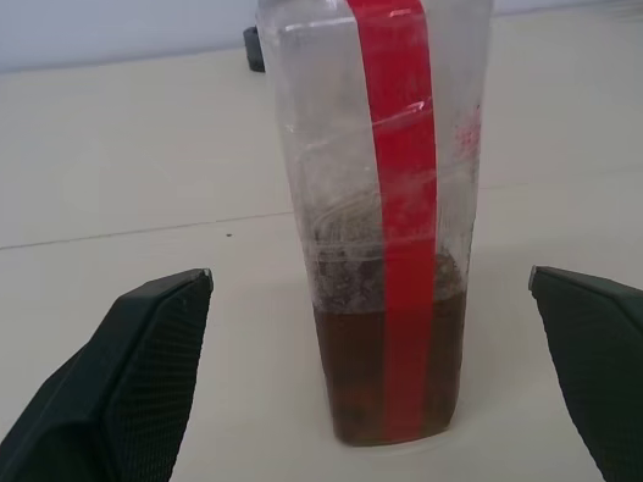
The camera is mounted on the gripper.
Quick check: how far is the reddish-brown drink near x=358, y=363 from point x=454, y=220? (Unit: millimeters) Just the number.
49
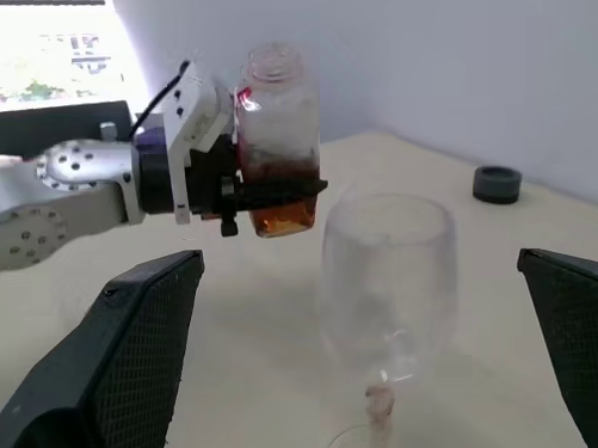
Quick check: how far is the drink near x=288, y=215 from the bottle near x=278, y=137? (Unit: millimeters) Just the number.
68
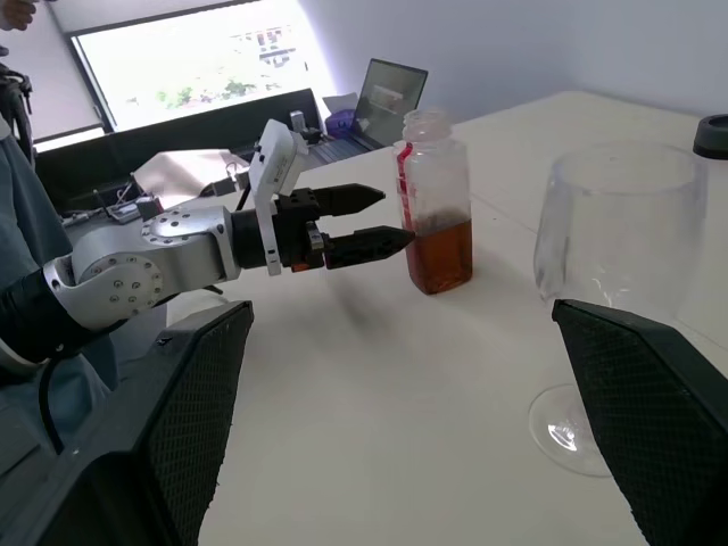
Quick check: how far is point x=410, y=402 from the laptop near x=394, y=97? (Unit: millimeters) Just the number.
1011
